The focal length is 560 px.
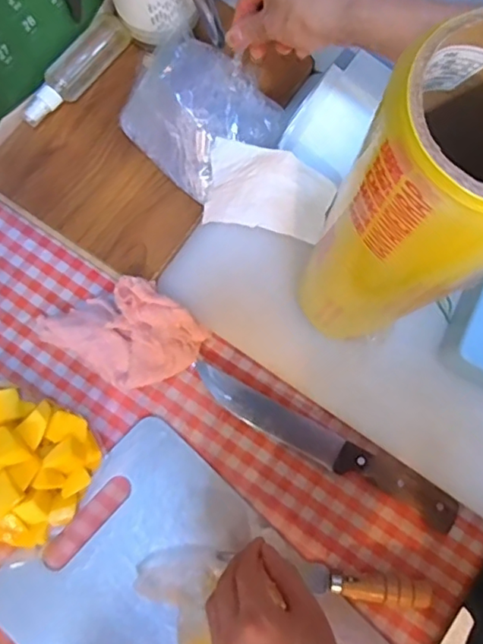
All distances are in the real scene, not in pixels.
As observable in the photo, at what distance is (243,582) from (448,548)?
0.23 meters

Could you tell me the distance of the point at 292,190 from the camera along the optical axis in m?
0.53

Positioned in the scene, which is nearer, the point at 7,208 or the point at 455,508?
the point at 455,508

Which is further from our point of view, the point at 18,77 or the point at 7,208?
the point at 7,208

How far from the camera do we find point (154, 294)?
551mm

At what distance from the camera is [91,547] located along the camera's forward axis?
1.827 feet

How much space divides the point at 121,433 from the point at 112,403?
3.1cm

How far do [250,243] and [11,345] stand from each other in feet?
0.89

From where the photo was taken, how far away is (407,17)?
0.36 metres

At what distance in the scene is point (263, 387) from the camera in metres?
0.57

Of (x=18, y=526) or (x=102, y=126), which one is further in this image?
(x=102, y=126)

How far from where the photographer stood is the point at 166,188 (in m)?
0.56

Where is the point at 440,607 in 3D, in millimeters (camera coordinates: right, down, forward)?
(189, 271, 540)

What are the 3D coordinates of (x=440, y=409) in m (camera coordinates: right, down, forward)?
(0.197, 0.086, 0.549)

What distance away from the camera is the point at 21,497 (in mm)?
521

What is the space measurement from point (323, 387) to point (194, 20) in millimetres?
380

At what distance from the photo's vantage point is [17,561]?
0.54m

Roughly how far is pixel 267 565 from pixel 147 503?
0.513 ft

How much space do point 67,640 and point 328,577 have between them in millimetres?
252

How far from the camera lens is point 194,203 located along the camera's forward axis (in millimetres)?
560

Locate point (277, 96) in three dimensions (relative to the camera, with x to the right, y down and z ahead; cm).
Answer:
(4.0, -25.2, 60.7)
